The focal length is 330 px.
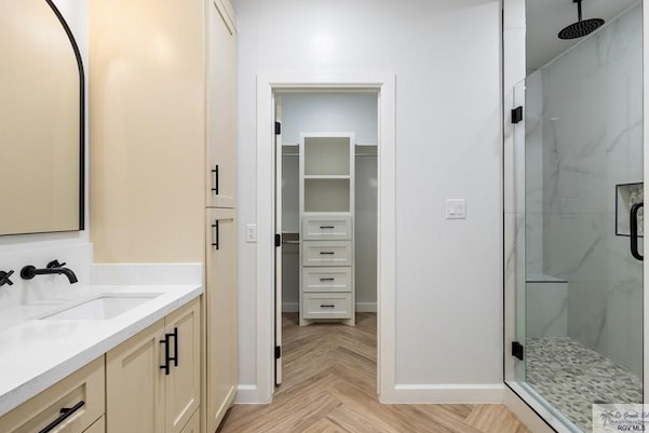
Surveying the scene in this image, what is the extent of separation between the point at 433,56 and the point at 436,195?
2.91ft

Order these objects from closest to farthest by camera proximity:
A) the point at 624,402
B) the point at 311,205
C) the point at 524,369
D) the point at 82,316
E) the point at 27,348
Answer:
the point at 27,348
the point at 82,316
the point at 624,402
the point at 524,369
the point at 311,205

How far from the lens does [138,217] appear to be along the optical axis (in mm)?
1583

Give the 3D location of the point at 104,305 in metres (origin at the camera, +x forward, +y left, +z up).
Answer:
(1.42, 0.95, -0.38)

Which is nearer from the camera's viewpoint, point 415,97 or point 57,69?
point 57,69

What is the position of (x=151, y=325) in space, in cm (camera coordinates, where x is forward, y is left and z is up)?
(117, 61, -39)

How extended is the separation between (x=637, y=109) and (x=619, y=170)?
34 cm

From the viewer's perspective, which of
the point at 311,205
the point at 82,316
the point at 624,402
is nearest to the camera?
the point at 82,316

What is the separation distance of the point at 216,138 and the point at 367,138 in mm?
2408

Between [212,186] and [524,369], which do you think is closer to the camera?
[212,186]

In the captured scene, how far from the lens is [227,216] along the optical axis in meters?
1.86

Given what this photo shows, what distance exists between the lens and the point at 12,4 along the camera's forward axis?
1202 millimetres

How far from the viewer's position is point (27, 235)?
1.29m

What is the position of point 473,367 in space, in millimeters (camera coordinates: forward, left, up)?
(2073, -946, -957)

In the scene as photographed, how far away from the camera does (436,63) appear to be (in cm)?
205

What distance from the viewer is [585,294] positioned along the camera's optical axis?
2.05 metres

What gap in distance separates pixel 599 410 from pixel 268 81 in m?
2.57

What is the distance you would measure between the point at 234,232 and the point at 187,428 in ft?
3.30

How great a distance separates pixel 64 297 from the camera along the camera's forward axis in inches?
53.8

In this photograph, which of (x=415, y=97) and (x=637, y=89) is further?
(x=415, y=97)

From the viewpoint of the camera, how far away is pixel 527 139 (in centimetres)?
200

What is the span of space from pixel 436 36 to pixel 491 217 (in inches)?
47.4

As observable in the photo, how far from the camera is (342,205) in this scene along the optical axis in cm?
379
